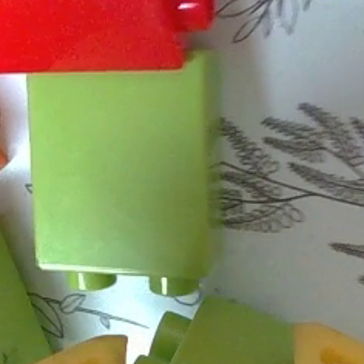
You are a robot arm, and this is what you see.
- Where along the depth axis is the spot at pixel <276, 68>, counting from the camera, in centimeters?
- 11 centimeters
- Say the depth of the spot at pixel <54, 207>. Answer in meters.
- 0.11 meters
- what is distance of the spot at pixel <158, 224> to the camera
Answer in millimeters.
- 102 millimeters
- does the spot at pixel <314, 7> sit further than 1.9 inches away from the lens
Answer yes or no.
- yes
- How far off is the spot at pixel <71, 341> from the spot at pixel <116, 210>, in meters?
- 0.04 meters
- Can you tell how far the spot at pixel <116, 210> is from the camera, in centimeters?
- 10 centimeters
